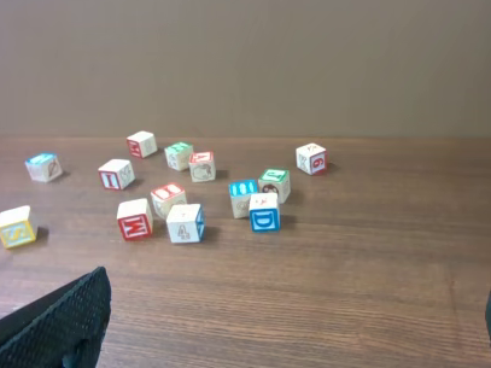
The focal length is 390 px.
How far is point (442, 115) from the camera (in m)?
0.597
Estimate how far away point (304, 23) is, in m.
0.566
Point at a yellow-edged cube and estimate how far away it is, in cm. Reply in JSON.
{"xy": [17, 229], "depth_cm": 42.0}
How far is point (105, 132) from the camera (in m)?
0.700
